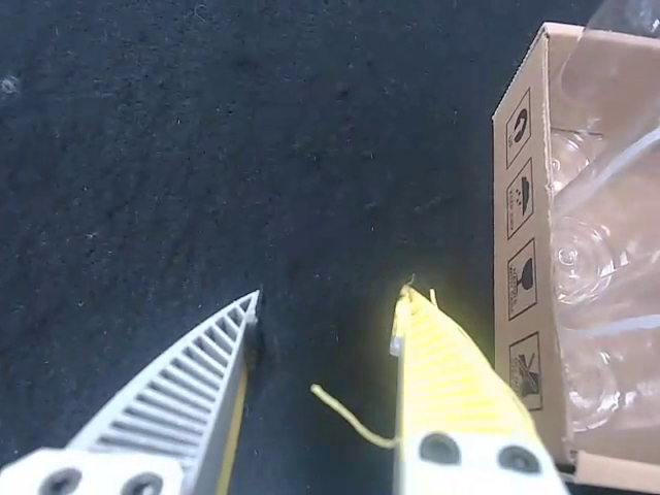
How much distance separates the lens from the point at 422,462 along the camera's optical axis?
0.250 feet

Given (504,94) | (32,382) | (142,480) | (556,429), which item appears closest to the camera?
(142,480)

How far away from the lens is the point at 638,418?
169 millimetres

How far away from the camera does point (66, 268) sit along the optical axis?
200mm

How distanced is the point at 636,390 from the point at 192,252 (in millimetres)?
184

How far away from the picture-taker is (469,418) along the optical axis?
0.290ft

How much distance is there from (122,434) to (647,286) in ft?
0.655

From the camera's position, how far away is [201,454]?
8.2 centimetres

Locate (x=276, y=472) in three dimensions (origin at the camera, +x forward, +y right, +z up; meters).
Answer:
(0.164, -0.018, -0.079)

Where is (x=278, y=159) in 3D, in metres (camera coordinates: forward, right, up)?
(0.227, -0.024, 0.043)

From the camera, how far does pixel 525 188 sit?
178 millimetres

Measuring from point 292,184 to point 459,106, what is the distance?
0.320 ft

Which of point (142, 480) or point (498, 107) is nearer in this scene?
point (142, 480)

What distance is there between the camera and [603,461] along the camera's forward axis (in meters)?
0.123

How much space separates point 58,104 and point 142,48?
0.183ft

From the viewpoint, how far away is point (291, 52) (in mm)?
263

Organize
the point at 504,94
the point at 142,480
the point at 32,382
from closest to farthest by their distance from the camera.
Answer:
the point at 142,480 < the point at 32,382 < the point at 504,94

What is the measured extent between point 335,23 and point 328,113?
0.071 meters

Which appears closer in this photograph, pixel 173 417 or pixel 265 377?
pixel 173 417

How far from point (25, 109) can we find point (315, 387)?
210mm

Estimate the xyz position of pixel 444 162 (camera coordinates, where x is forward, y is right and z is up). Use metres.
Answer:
(0.225, 0.057, 0.041)

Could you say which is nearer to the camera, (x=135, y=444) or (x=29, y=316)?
(x=135, y=444)

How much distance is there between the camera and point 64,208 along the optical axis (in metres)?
0.215
